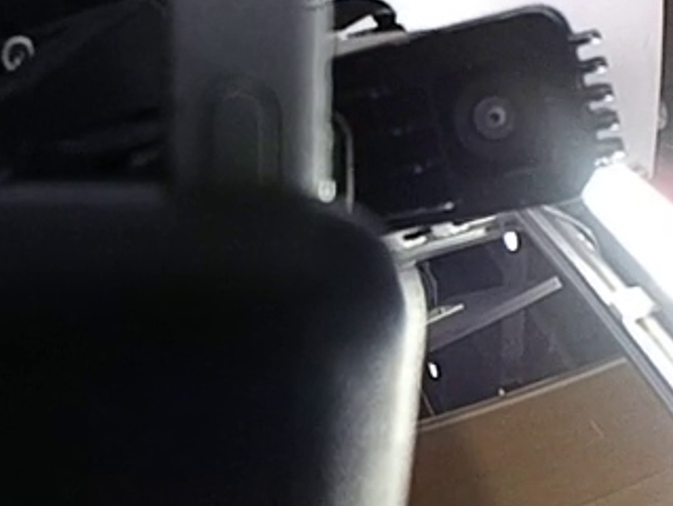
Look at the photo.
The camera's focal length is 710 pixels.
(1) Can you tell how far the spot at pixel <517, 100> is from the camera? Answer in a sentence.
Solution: I'd estimate 4.8 inches.
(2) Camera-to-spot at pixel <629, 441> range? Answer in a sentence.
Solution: The depth is 109.0 inches.
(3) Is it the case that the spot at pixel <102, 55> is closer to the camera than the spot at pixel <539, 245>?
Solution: yes
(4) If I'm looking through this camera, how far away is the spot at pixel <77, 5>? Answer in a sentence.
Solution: I'd say 5.0 inches.
